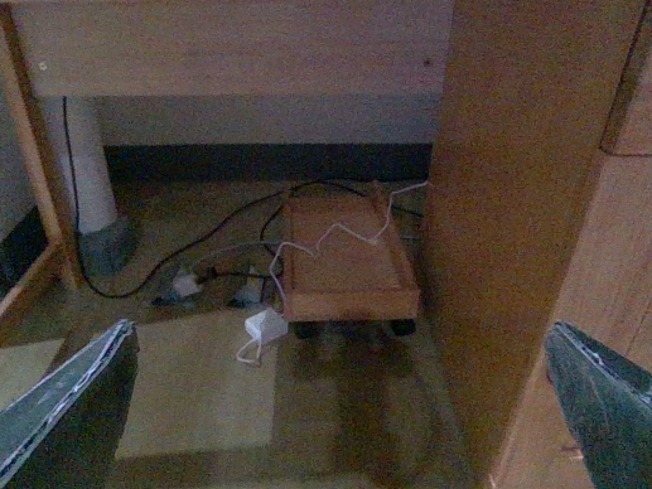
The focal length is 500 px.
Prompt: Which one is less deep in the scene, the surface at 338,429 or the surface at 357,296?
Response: surface at 338,429

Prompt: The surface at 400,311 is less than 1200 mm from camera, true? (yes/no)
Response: Yes

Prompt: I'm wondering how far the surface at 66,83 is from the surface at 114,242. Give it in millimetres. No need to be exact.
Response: 374

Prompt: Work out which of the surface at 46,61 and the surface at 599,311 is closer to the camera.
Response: surface at 599,311

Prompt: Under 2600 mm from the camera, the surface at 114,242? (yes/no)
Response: Yes

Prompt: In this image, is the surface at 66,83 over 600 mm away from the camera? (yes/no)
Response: Yes

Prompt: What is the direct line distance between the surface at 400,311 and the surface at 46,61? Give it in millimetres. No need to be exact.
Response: 805

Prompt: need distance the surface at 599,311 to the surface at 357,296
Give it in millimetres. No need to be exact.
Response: 467

